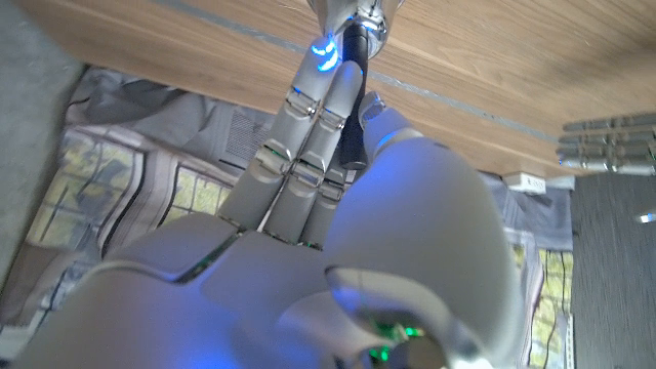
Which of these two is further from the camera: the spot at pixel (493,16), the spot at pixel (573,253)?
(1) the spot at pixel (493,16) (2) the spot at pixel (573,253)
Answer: 2
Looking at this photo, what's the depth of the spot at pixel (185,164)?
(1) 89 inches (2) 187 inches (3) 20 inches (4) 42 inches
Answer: 3
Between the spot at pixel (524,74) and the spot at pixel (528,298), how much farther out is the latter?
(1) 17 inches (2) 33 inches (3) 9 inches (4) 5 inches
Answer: 1
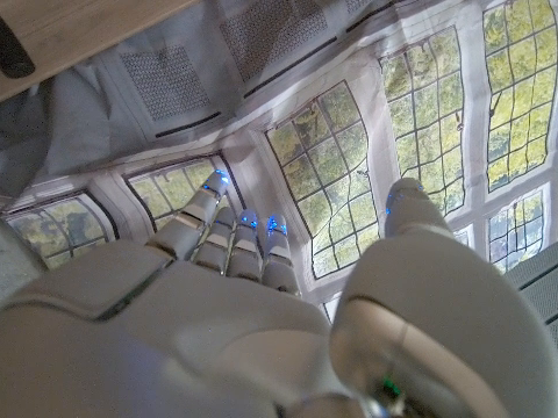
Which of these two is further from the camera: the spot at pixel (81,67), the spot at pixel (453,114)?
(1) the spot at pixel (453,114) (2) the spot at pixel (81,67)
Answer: 1
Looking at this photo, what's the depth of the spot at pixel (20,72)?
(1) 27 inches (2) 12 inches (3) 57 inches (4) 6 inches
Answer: 4
